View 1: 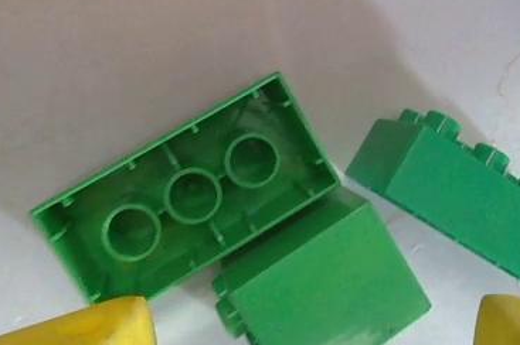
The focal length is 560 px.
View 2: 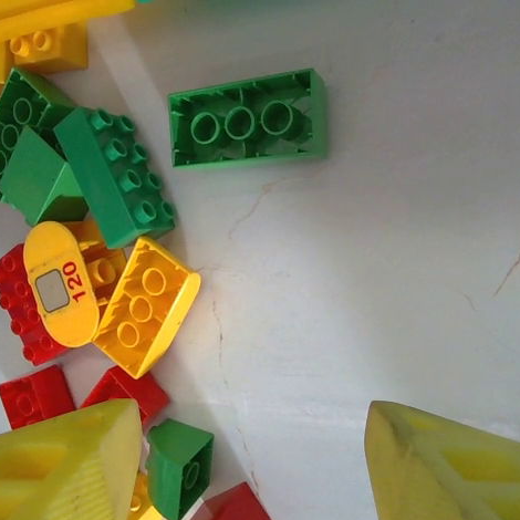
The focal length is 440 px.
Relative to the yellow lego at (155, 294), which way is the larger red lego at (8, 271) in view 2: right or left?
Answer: Left
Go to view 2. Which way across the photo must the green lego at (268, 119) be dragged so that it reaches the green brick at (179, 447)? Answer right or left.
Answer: Left
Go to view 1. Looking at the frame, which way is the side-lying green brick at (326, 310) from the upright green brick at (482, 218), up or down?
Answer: Down
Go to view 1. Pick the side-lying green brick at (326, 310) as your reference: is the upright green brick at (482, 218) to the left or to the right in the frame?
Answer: Right
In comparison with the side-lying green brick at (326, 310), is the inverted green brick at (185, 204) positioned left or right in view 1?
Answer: Left
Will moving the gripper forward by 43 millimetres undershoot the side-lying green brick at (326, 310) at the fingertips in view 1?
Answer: No
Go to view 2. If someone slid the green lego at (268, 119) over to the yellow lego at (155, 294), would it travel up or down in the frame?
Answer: Down
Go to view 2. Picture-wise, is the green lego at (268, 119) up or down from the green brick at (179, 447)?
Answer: Up
